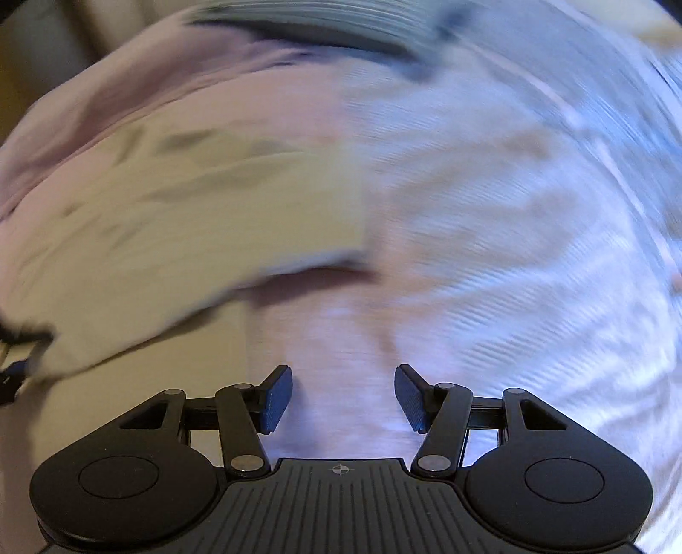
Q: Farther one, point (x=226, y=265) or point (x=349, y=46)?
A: Point (x=349, y=46).
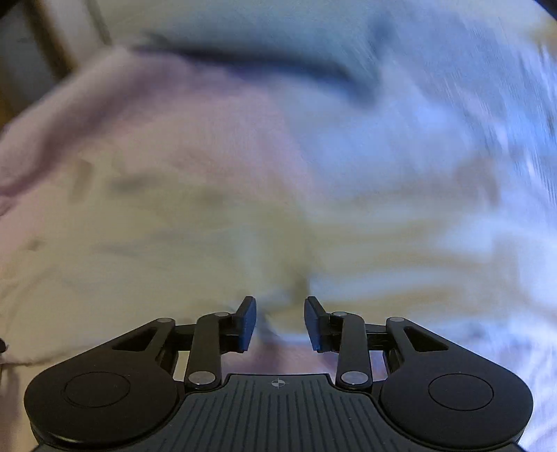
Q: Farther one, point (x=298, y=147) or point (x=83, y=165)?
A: Point (x=83, y=165).
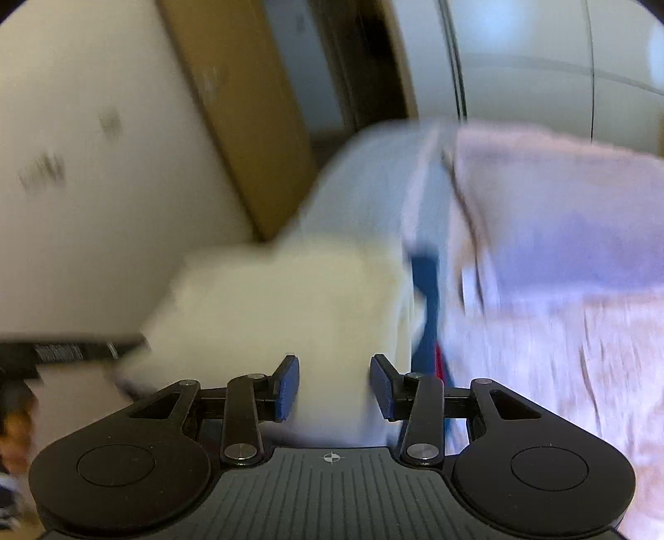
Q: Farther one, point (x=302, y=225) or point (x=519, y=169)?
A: Point (x=302, y=225).
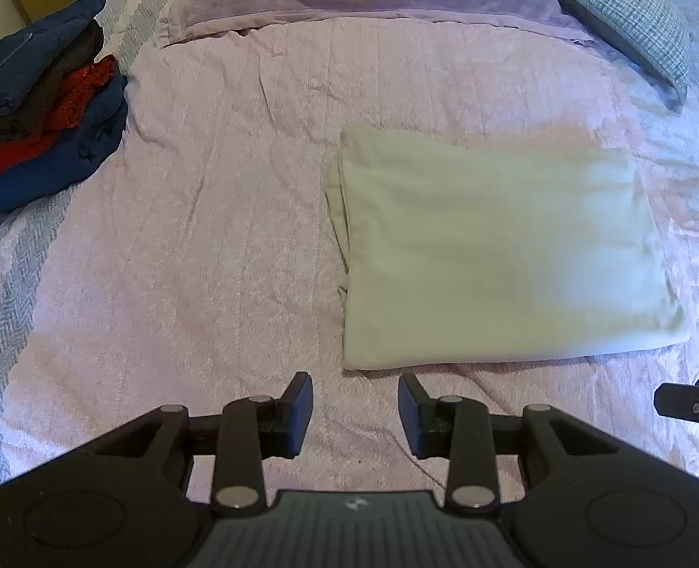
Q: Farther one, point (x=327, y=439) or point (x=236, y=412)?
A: Point (x=327, y=439).
